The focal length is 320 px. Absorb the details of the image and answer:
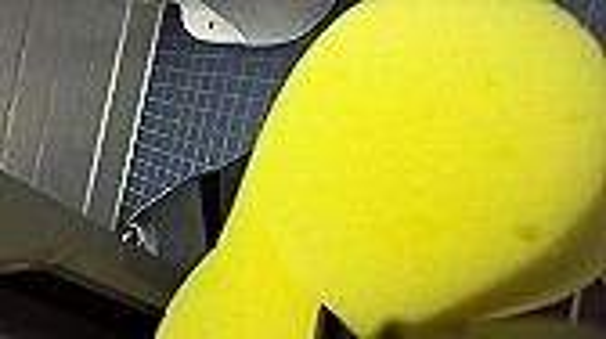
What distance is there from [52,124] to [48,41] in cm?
22.4

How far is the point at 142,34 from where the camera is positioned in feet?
3.343

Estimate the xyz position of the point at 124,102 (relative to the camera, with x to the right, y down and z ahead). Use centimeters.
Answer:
(-55.4, -22.7, 102.3)

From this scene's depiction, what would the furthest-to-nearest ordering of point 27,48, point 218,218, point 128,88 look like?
point 128,88 > point 27,48 > point 218,218

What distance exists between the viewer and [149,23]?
3.369 ft

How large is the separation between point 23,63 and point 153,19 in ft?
1.291

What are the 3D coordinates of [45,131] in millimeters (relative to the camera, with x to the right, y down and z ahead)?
(-703, -115, 882)

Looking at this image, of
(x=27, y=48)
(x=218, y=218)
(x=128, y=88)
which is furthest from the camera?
(x=128, y=88)

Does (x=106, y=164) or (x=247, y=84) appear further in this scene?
(x=106, y=164)

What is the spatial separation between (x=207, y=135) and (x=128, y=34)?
44.4 centimetres

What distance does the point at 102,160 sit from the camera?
1012 millimetres

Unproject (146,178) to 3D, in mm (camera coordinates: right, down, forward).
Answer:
(-482, 20, 1023)

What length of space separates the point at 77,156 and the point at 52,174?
0.083 metres

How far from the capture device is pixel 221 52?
0.887 m

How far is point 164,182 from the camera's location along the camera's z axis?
0.972 m

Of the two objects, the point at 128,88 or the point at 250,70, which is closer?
the point at 250,70

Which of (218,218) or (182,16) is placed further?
(182,16)

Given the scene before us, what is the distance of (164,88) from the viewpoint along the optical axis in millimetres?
1008

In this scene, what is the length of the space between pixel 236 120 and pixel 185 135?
199 millimetres

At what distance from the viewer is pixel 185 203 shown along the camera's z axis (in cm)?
52.8

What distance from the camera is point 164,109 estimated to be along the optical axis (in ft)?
3.278

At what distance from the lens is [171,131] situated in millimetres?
975

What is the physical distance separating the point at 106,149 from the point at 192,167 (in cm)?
33.6
